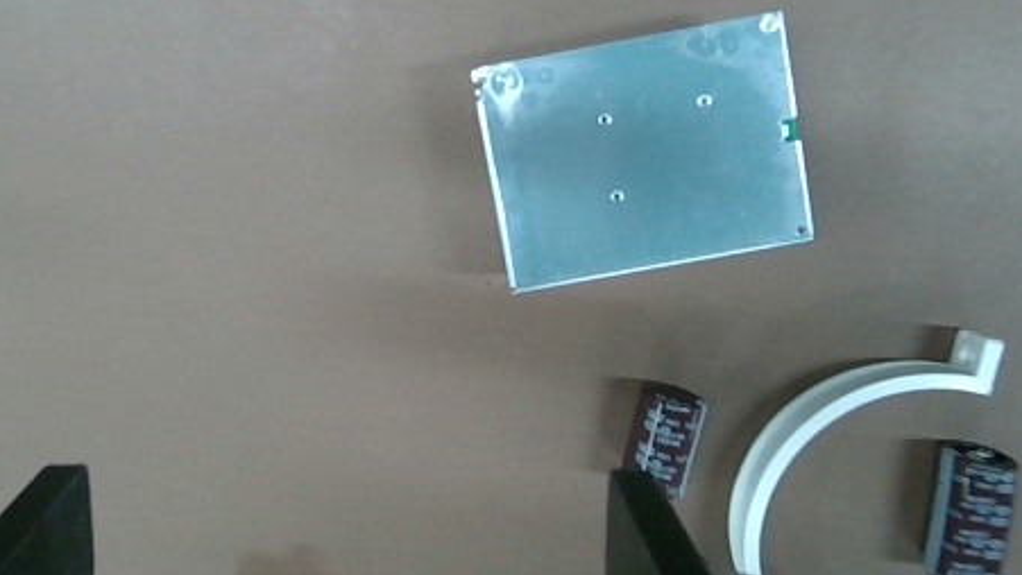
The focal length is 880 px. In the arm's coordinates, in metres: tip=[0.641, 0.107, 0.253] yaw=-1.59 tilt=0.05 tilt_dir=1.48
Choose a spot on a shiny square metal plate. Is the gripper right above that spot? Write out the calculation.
Shiny square metal plate: at (646, 152)
Going straight down, the gripper lands at: (408, 270)
Offset right in the picture ≈ 0.103 m
Offset up in the picture ≈ 0.057 m
Picture right, in the arm's axes = (cos(yaw), sin(yaw)) = (cos(-1.59), sin(-1.59)) = (-0.019, -1.000)
Picture up, in the arm's axes = (-sin(yaw), cos(yaw)) = (1.000, -0.019)
Move = offset right × picture right + offset up × picture up = 0.103 × (-0.019, -1.000) + 0.057 × (1.000, -0.019) = (0.055, -0.104) m
Goal = tip + move = (0.641, 0.107) + (0.055, -0.104) = (0.696, 0.003) m
Distance to move = √(0.055² + (-0.104)²) = 0.118 m
Lined up (within 0.02 m)? 0.118 ≥ 0.02, so no
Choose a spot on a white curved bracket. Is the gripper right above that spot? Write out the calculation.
White curved bracket: at (973, 367)
Going straight down, the gripper lands at: (408, 270)
Offset right in the picture ≈ 0.254 m
Offset up in the picture ≈ -0.043 m
Picture right, in the arm's axes = (cos(yaw), sin(yaw)) = (cos(-1.59), sin(-1.59)) = (-0.019, -1.000)
Picture up, in the arm's axes = (-sin(yaw), cos(yaw)) = (1.000, -0.019)
Move = offset right × picture right + offset up × picture up = 0.254 × (-0.019, -1.000) + (-0.043) × (1.000, -0.019) = (-0.048, -0.253) m
Goal = tip + move = (0.641, 0.107) + (-0.048, -0.253) = (0.593, -0.146) m
Distance to move = √((-0.048)² + (-0.253)²) = 0.258 m
Lined up (within 0.02 m)? 0.258 ≥ 0.02, so no
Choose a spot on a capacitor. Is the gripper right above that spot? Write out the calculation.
Capacitor: at (973, 510)
Going straight down, the gripper lands at: (408, 270)
Offset right in the picture ≈ 0.255 m
Offset up in the picture ≈ -0.109 m
Picture right, in the arm's axes = (cos(yaw), sin(yaw)) = (cos(-1.59), sin(-1.59)) = (-0.019, -1.000)
Picture up, in the arm's axes = (-sin(yaw), cos(yaw)) = (1.000, -0.019)
Move = offset right × picture right + offset up × picture up = 0.255 × (-0.019, -1.000) + (-0.109) × (1.000, -0.019) = (-0.114, -0.253) m
Goal = tip + move = (0.641, 0.107) + (-0.114, -0.253) = (0.527, -0.146) m
Distance to move = √((-0.114)² + (-0.253)²) = 0.277 m
Lined up (within 0.02 m)? 0.277 ≥ 0.02, so no
